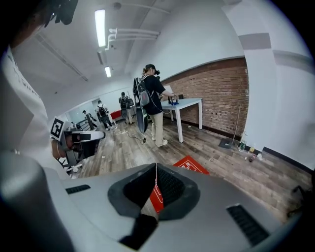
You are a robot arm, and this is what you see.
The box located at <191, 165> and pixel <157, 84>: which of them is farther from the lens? pixel <157, 84>
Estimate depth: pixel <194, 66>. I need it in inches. 44.1
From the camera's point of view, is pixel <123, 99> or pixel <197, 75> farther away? pixel <123, 99>
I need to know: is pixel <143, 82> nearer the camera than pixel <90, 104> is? Yes
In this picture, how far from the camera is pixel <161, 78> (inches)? 83.1
